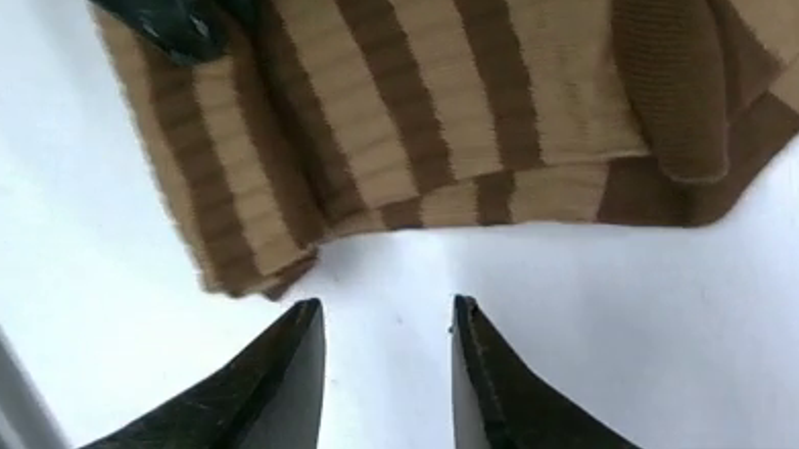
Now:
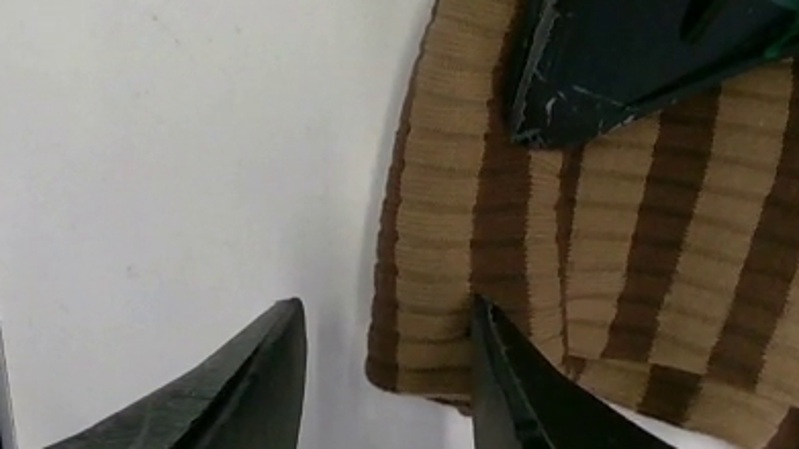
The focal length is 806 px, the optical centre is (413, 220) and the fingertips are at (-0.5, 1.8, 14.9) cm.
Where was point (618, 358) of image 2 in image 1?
[437, 186]
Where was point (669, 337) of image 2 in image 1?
[460, 150]
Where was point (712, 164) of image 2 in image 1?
out of view
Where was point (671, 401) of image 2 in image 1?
[498, 204]
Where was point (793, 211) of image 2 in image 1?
out of view
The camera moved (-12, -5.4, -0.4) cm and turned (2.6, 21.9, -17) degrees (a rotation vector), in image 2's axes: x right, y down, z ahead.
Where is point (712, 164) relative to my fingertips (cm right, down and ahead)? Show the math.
Same point in image 1: out of view, so can't triangulate
Estimated depth ≈ 16.5 cm
Right of the camera = (x − centre x) × depth / focal length = (712 − 413) × 16.5 / 806 = 6.1 cm
Down from the camera = (y − centre y) × depth / focal length = (164 − 220) × 16.5 / 806 = -1.1 cm
Offset = (right, down, depth) − fingertips = (6.1, -1.1, 16.5) − (-0.5, 1.8, 14.9) = (6.6, -2.9, 1.6) cm
Would the fingertips close on that exact spot? no
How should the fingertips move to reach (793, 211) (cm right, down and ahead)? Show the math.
Same point in image 1: out of view, so can't triangulate
Estimated depth ≈ 16.5 cm
Right of the camera = (x − centre x) × depth / focal length = (793 − 413) × 16.5 / 806 = 7.8 cm
Down from the camera = (y − centre y) × depth / focal length = (211 − 220) × 16.5 / 806 = -0.2 cm
Offset = (right, down, depth) − fingertips = (7.8, -0.2, 16.5) − (-0.5, 1.8, 14.9) = (8.3, -2.0, 1.6) cm
Would the fingertips close on that exact spot? no
